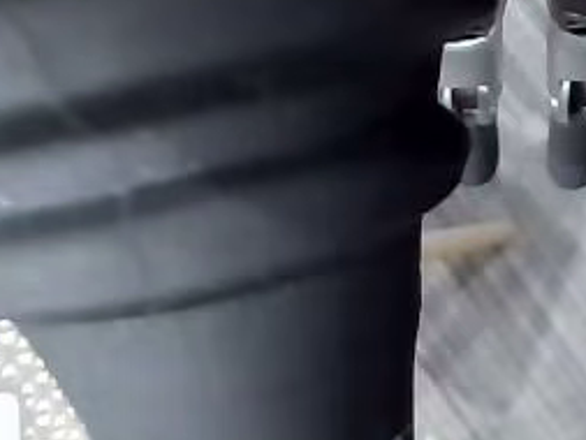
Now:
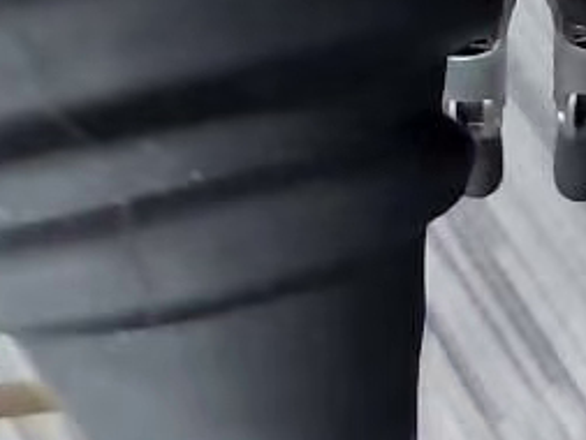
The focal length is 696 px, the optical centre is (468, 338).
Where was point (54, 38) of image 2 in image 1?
on the gripper
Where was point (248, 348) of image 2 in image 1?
on the gripper
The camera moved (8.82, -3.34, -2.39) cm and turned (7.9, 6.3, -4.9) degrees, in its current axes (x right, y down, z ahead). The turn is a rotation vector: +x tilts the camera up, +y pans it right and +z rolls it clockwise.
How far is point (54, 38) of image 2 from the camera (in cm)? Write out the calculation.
In image 1: it moves with the camera, so can't triangulate
Estimated depth ≈ 4.5 cm
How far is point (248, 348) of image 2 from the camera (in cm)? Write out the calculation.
In image 1: it moves with the camera, so can't triangulate
Estimated depth ≈ 5.6 cm
